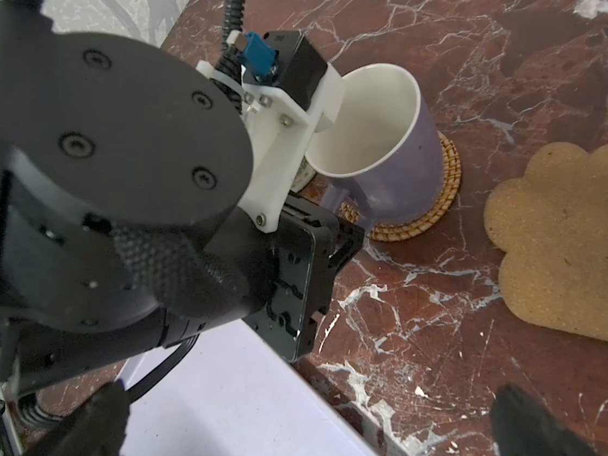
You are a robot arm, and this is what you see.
How far must the arm move sideways so the gripper is aligned with the lavender mug? Report lengths in centimetres. 5.9 centimetres right
What left-right shift would put the TCP in line with the golden rattan coaster at (438, 205)? Report lengths in centimetres. 11.0 centimetres right
Tell me the sideways offset of the paw-shaped coaster at (603, 245) relative to the end effector. Report lengths in centimetres. 18.6 centimetres right
The paw-shaped coaster at (603, 245): still ahead of the fingertips after they advance 20 centimetres in the direction they face? (yes/no) no
